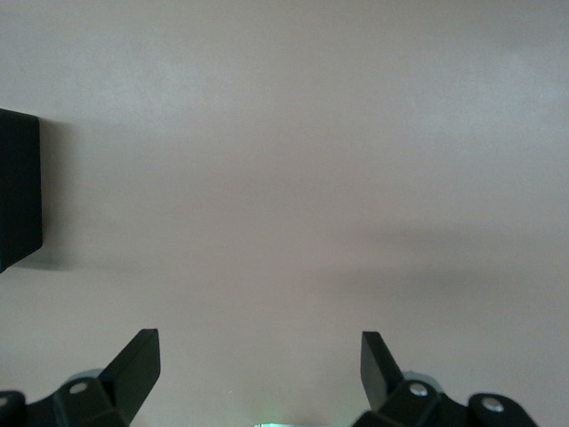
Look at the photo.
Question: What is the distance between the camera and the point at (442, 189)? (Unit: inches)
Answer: roughly 22.2 in

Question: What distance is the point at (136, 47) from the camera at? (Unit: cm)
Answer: roughly 51.4 cm

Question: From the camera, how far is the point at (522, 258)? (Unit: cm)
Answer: roughly 59.2 cm

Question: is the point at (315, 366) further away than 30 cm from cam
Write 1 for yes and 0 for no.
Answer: 1

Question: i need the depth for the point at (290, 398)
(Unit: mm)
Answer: roughly 641 mm

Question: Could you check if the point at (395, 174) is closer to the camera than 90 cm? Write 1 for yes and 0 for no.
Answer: 1

